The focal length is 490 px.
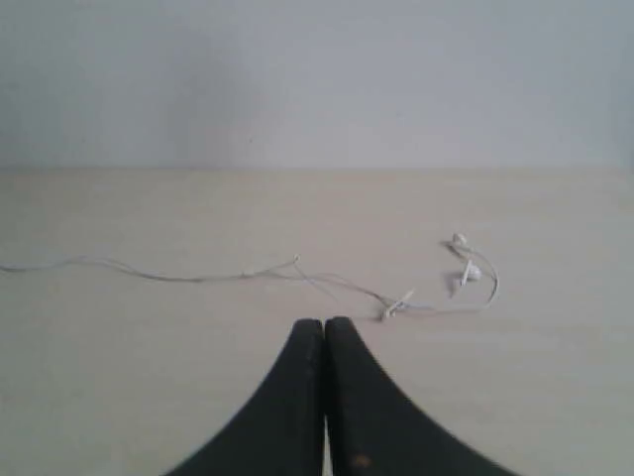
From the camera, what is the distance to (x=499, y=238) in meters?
0.536

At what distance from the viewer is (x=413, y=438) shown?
0.069 m

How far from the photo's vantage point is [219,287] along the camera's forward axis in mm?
466

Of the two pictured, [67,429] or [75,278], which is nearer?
[67,429]

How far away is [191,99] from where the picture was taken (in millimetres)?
672

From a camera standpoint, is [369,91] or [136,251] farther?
[369,91]

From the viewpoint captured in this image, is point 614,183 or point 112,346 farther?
point 614,183

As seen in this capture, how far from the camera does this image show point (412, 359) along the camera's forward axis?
38.0 cm

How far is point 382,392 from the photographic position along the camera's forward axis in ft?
0.273

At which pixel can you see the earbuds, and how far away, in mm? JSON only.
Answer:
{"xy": [472, 273], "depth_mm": 479}

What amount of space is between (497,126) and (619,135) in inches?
6.43

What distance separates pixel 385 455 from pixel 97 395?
1.141ft

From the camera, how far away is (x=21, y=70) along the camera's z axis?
0.674 metres

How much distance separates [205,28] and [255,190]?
0.702 ft

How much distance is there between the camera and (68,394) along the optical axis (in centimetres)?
35.6

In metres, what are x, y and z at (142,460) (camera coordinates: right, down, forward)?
(-0.108, 0.151, 0.308)

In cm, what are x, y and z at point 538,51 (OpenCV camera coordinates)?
(27.6, -20.7, 61.0)

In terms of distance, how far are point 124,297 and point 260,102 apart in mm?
328
